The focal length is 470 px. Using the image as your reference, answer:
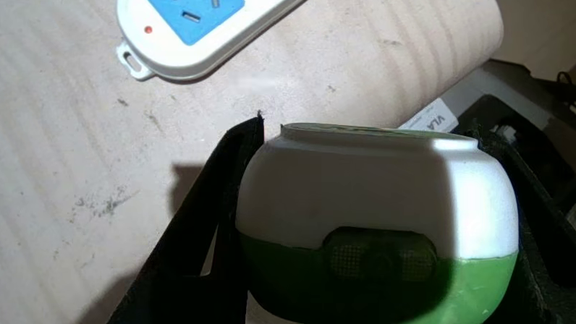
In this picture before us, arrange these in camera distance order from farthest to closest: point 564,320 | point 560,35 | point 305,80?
point 560,35, point 305,80, point 564,320

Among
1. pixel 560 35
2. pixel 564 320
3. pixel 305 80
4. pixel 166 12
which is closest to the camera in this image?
pixel 564 320

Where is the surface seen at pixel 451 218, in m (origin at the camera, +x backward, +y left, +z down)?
(-0.079, -0.028, 0.010)

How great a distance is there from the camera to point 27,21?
238 mm

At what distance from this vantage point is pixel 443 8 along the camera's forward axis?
261mm

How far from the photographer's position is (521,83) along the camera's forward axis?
805 mm

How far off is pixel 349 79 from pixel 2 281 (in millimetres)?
199

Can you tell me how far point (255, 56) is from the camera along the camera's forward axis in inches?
9.82

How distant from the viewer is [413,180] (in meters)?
0.081

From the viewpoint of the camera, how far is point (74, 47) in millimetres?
240

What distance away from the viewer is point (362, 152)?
0.084m

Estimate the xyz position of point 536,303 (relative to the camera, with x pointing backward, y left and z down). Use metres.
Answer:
(-0.075, -0.041, 0.024)

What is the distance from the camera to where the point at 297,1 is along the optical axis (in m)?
0.240

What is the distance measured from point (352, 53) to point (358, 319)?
0.642 ft

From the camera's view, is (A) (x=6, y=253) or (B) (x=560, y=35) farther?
(B) (x=560, y=35)

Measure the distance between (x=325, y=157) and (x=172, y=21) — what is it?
15.8cm

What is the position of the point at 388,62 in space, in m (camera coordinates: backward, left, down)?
(-0.258, -0.057, -0.056)

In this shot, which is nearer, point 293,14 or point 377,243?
point 377,243

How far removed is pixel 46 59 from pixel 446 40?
0.695 feet

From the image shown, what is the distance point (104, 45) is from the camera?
0.241m

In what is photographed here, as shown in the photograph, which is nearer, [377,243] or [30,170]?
[377,243]

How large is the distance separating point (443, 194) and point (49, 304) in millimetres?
220

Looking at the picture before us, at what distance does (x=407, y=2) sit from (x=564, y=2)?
104.5 cm
